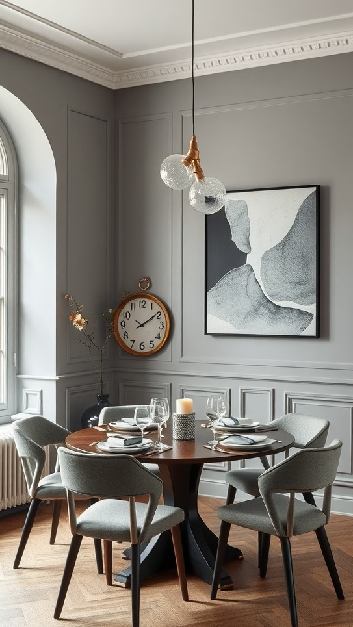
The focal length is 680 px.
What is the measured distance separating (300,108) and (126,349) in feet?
7.51

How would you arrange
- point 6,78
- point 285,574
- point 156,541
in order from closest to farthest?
point 285,574 → point 156,541 → point 6,78

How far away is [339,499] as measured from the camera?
15.7ft

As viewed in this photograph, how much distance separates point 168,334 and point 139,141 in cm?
159

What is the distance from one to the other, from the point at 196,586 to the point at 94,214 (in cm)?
303

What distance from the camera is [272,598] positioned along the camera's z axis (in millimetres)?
3392

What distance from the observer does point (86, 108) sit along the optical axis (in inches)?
210

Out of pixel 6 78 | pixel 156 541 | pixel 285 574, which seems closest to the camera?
pixel 285 574

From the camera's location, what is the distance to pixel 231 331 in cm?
512

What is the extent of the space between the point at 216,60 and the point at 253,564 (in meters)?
3.56

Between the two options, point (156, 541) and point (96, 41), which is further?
point (96, 41)

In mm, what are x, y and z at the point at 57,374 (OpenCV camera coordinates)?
(-884, 454, 5045)

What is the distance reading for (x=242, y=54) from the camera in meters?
5.00

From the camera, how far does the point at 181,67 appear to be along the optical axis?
207 inches

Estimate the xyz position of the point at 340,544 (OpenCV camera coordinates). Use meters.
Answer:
(1.01, 1.42, 4.16)

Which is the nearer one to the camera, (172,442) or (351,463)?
(172,442)

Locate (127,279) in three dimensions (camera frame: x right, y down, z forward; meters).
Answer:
(-0.41, -0.28, 5.61)

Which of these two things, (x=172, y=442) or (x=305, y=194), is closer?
(x=172, y=442)

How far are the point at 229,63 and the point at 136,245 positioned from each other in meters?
1.57

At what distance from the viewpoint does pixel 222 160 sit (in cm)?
518

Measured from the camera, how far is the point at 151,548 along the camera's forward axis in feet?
12.1

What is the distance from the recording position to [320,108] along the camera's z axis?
4.82m

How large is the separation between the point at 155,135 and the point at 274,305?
1.71 metres
